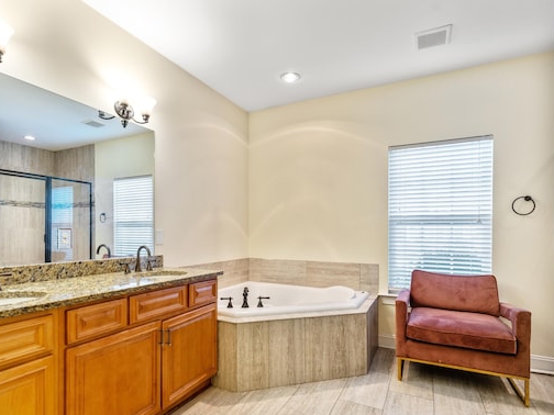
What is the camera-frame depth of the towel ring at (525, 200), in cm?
276.0
